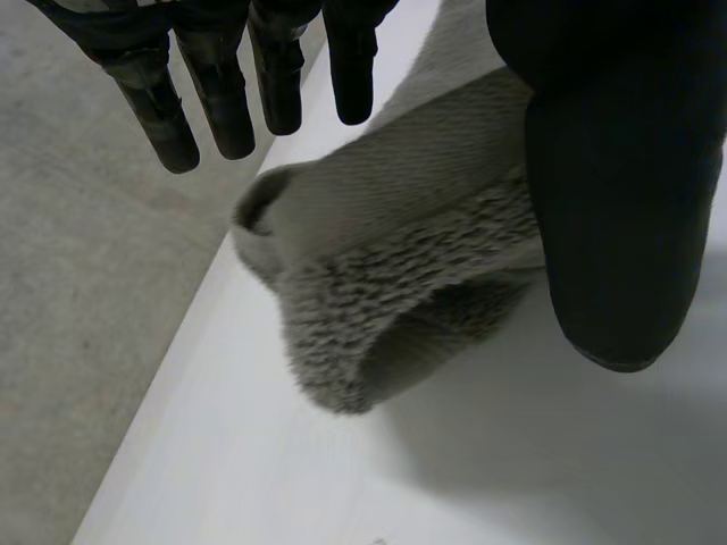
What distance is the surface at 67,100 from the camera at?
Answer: 0.626 meters
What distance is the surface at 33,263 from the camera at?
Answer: 0.581 meters
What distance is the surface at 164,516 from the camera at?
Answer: 0.367 meters
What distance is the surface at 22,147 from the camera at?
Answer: 0.589 meters
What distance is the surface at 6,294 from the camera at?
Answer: 0.562 meters
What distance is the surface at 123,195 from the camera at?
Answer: 0.653 meters
